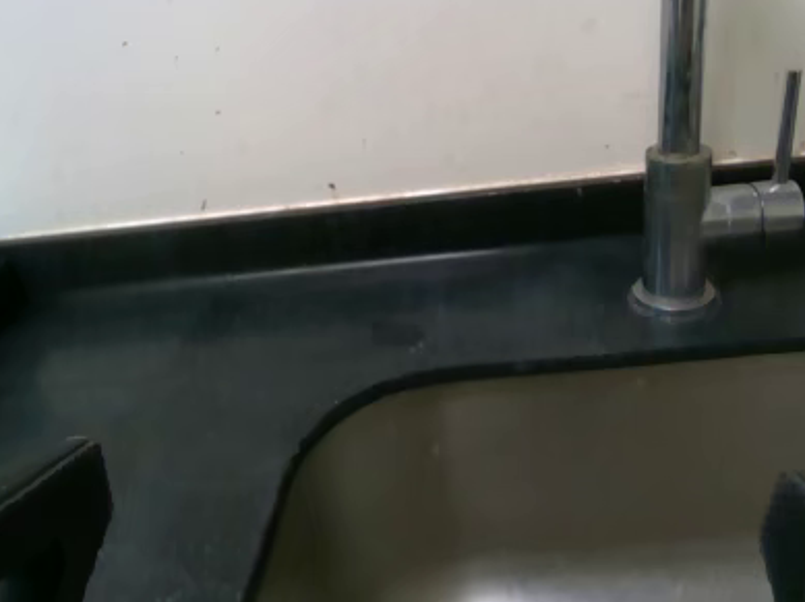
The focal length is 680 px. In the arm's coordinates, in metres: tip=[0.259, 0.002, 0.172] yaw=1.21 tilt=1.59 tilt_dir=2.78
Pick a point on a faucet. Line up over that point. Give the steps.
Faucet: at (677, 102)
Where the gripper would land: below the picture
Error right in the picture ~ 0.121 m
Error up in the picture ~ 0.289 m
Picture right, in the arm's axes = (cos(yaw), sin(yaw)) = (cos(1.21), sin(1.21)) = (0.353, 0.936)
Picture up, in the arm's axes = (-sin(yaw), cos(yaw)) = (-0.936, 0.353)
Move = error right * picture right + error up * picture up = 0.121 * (0.353, 0.936) + 0.289 * (-0.936, 0.353) = (-0.228, 0.215) m
Goal = tip + move = (0.259, 0.002) + (-0.228, 0.215) = (0.031, 0.217) m
Distance to move = sqrt((-0.228)**2 + 0.215**2) = 0.313 m
Lined up before the move (within 0.02 m)? 0.313 >= 0.02, so no
